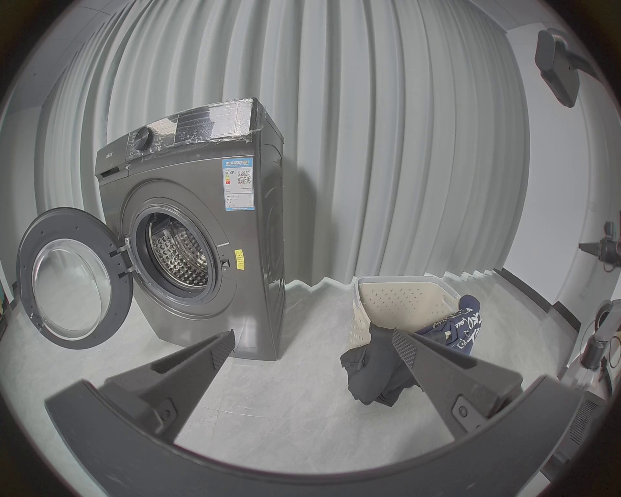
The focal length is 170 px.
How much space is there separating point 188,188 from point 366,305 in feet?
2.22

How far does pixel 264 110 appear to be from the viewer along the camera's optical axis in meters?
0.30

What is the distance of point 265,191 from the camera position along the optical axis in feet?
1.30

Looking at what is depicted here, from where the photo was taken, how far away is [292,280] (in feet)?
3.71

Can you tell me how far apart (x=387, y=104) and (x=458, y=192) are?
2.465 feet

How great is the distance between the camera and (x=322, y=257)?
1051mm

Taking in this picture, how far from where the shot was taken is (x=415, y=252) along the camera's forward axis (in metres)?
1.09

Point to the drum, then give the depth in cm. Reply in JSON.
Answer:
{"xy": [178, 255], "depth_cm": 59.7}

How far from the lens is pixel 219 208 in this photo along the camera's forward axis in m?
0.34

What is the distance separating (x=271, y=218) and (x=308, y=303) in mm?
621

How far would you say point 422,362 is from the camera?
6.6 centimetres

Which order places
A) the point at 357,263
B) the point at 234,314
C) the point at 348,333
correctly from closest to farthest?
the point at 234,314
the point at 348,333
the point at 357,263

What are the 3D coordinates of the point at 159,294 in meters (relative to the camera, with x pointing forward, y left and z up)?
(0.453, 0.522, -0.163)

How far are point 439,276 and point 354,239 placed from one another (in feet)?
2.80

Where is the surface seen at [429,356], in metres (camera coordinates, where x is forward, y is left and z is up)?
(0.062, -0.057, -0.052)

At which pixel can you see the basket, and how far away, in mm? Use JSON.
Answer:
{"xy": [404, 300], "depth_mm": 612}

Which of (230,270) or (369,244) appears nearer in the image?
(230,270)

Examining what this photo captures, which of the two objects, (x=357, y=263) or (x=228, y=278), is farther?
(x=357, y=263)

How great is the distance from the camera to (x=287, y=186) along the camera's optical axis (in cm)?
87.5
